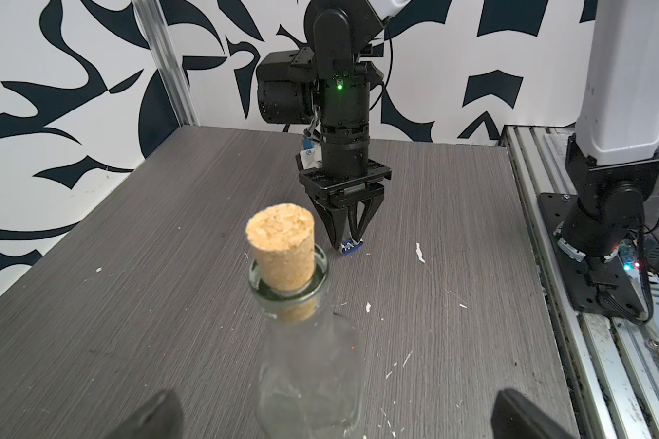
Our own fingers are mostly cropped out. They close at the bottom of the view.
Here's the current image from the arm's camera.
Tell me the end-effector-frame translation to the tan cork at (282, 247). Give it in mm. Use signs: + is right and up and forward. -15, 36, 26
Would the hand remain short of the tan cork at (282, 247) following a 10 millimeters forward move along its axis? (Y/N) Y.
